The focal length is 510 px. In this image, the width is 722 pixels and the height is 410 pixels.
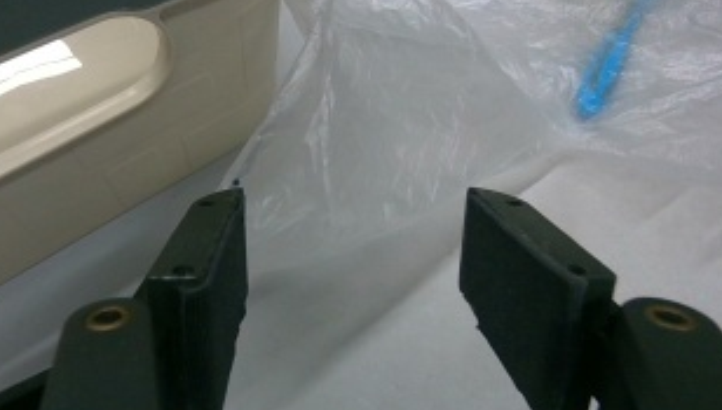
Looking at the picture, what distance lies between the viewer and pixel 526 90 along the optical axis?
0.666 feet

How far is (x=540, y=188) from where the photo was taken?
0.182 m

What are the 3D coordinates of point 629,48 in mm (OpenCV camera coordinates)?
(111, -66, 220)

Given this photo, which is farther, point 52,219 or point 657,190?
point 657,190

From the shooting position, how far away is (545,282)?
0.079 metres

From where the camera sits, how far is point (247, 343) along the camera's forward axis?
0.473 ft

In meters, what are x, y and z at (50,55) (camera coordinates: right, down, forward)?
(-0.121, -0.058, 0.185)

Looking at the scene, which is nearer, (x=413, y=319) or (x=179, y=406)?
(x=179, y=406)

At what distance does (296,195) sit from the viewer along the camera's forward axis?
0.171m

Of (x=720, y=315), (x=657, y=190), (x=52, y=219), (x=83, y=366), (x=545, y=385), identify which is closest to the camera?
(x=83, y=366)

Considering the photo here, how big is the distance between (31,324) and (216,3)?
106 millimetres

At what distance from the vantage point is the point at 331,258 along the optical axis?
161mm

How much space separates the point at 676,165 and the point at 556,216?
5.4cm

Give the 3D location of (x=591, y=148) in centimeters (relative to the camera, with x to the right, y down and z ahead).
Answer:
(8.3, -2.1, 19.3)

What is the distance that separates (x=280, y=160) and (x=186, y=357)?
4.48 inches

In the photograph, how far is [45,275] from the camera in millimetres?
147

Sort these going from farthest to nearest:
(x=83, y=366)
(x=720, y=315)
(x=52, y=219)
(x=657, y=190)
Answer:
(x=657, y=190)
(x=720, y=315)
(x=52, y=219)
(x=83, y=366)

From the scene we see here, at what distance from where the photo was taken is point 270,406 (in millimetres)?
136

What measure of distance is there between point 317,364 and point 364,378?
0.014 m

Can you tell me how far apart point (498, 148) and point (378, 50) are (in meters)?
0.063

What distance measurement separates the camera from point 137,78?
0.184 metres

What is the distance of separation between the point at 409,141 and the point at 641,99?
95 mm

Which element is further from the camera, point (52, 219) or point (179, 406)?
point (52, 219)
